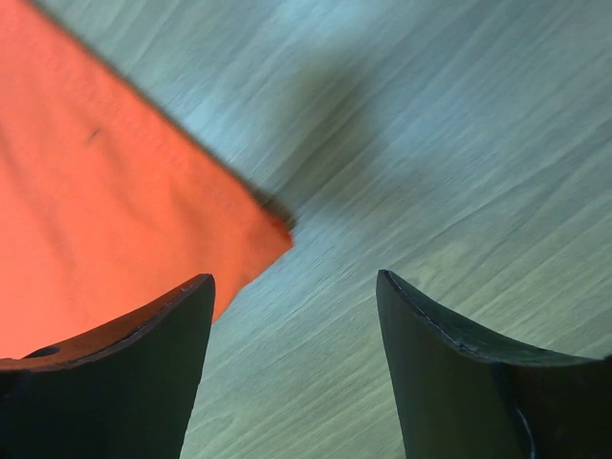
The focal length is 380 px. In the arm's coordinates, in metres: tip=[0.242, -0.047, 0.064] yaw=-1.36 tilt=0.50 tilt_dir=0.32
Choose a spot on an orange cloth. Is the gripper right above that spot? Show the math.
Orange cloth: at (118, 209)
Where the gripper would land: (302, 237)
Offset right in the picture ≈ -0.092 m
Offset up in the picture ≈ 0.015 m
Picture right, in the arm's axes = (cos(yaw), sin(yaw)) = (cos(-1.36), sin(-1.36)) = (0.209, -0.978)
Picture up, in the arm's axes = (-sin(yaw), cos(yaw)) = (0.978, 0.209)
Move = offset right · picture right + offset up · picture up = -0.092 · (0.209, -0.978) + 0.015 · (0.978, 0.209) = (-0.005, 0.093) m
Target = tip + move = (0.242, -0.047) + (-0.005, 0.093) = (0.237, 0.046) m
Distance to move = √((-0.005)² + 0.093²) = 0.093 m
Lined up (within 0.02 m)? 0.093 ≥ 0.02, so no
